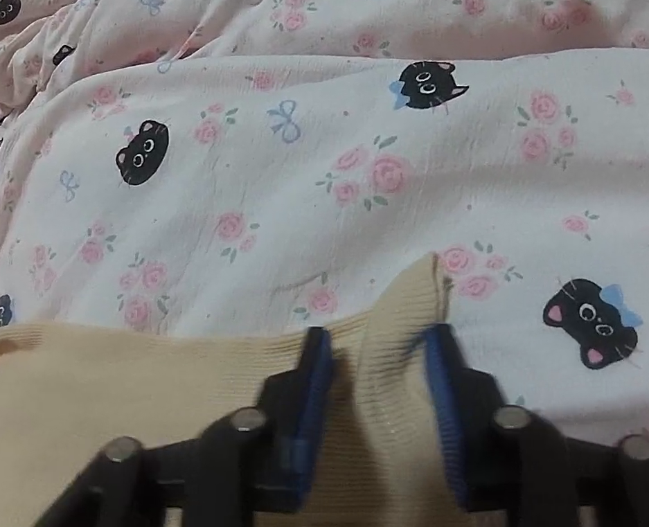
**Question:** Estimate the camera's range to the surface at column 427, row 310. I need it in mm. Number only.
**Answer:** 128

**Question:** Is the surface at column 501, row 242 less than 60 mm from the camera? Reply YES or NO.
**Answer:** NO.

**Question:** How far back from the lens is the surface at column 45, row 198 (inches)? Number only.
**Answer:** 8.1

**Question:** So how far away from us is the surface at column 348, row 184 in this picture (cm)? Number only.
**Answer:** 15.4

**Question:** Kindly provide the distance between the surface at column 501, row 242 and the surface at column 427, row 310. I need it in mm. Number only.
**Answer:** 39

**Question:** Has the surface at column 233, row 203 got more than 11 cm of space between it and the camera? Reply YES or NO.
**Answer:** YES.

